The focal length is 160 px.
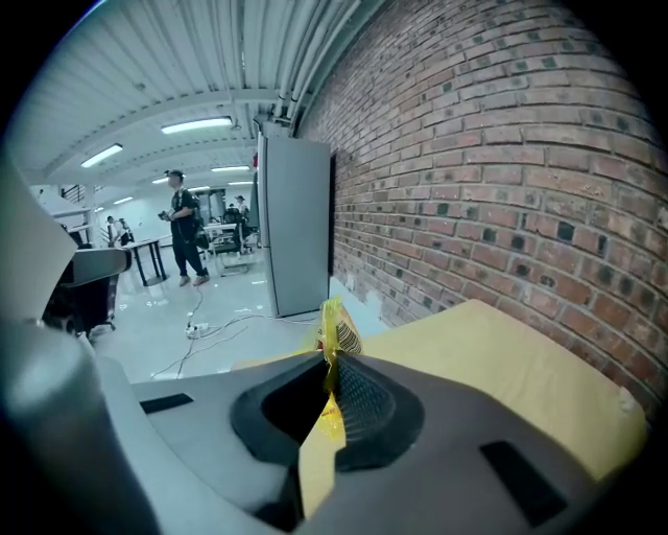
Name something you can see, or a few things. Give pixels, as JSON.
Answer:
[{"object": "wrapper", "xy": [338, 331]}]

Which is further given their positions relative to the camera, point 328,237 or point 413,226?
point 328,237

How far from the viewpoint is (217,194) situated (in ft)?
11.87

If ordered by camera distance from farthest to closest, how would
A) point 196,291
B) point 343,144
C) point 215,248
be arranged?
point 215,248
point 196,291
point 343,144

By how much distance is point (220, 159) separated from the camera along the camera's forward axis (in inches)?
125.63

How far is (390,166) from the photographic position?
0.64 metres

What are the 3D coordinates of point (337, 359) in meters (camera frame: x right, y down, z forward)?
(0.003, 0.057, 0.098)

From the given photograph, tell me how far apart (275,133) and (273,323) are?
3.31m

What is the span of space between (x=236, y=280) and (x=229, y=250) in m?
0.55

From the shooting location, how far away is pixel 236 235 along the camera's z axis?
2.40 metres

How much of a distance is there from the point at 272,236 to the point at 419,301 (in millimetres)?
1059

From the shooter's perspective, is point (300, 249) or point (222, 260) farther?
point (222, 260)

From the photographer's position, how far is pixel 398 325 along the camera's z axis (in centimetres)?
75.4

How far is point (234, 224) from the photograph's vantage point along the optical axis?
117.94 inches

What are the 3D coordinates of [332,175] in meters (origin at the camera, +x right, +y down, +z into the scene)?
(-0.011, -0.873, 1.254)

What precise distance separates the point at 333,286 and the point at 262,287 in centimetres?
108.5

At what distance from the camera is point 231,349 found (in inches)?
39.58

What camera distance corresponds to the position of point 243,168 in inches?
146.10
